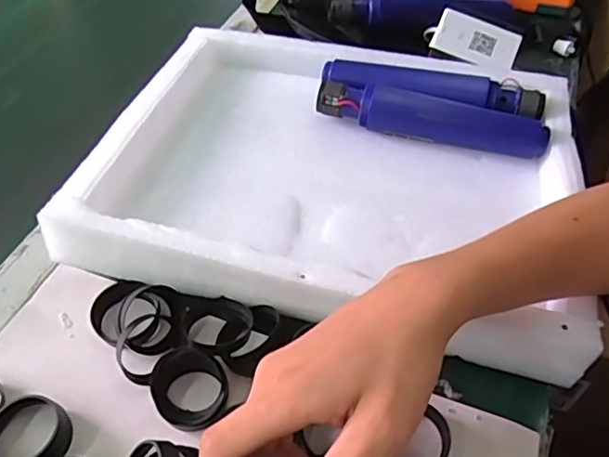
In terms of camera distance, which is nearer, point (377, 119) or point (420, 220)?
point (420, 220)

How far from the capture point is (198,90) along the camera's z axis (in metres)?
0.503

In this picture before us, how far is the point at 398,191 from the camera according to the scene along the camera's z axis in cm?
44.5

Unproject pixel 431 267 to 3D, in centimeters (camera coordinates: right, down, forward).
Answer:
(6.6, 2.1, 29.7)

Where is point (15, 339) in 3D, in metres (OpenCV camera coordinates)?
(-0.192, 0.074, 0.376)

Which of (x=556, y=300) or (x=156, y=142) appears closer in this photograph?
(x=556, y=300)

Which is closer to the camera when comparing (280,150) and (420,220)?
(420,220)

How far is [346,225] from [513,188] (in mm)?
146

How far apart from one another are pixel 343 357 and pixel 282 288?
104mm

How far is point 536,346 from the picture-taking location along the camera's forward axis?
1.131 ft

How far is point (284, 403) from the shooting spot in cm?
24.7

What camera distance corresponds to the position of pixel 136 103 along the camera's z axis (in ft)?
1.523

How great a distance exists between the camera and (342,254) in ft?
1.303

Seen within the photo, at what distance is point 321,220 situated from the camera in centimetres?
42.1

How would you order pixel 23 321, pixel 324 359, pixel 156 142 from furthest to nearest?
1. pixel 156 142
2. pixel 23 321
3. pixel 324 359

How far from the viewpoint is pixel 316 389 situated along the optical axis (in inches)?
9.76

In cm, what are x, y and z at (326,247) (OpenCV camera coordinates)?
(1.5, 1.3, 40.2)

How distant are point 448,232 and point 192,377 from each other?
0.207 metres

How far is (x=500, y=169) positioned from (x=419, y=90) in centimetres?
9.5

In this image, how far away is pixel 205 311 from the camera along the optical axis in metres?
0.384

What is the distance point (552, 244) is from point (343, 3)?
37.1cm

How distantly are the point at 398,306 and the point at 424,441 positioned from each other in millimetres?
111

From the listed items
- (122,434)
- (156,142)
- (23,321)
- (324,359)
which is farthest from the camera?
(156,142)
